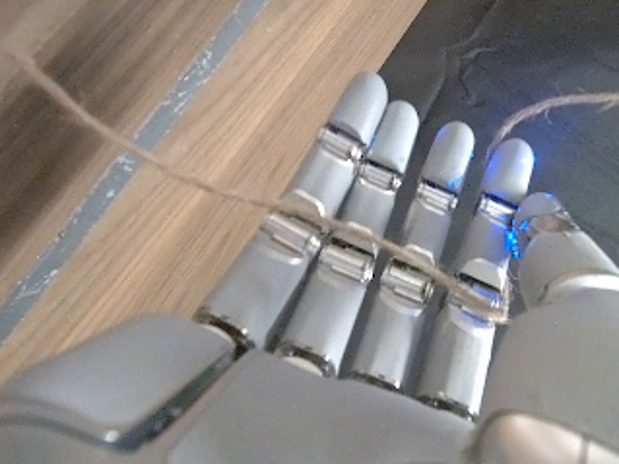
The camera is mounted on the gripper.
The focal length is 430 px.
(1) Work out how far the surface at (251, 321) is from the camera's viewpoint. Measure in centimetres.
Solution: It's about 9.8 cm away.
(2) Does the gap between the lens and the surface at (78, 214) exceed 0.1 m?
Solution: yep
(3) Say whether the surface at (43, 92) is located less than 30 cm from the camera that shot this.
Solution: yep
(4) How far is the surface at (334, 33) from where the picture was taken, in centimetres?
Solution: About 38.2 cm.
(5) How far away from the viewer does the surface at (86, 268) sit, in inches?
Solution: Its depth is about 10.6 in.
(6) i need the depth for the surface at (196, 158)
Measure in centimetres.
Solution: Somewhere near 30.5 cm.
